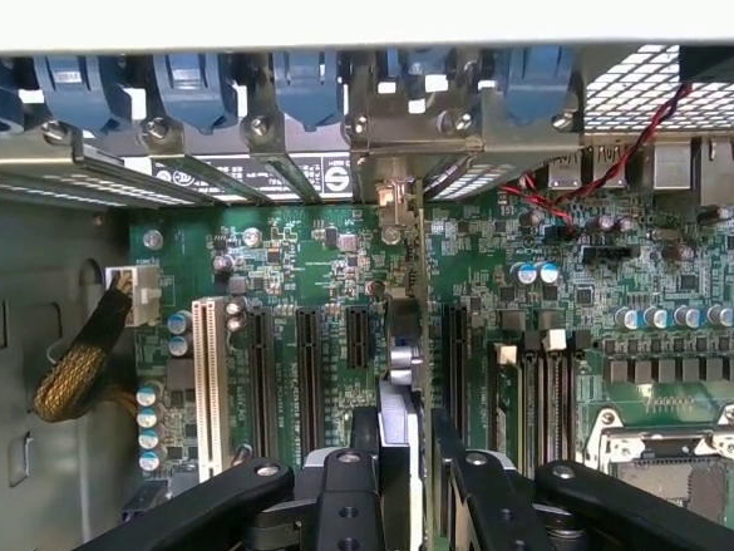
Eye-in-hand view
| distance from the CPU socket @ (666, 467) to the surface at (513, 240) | 12.0 cm. |
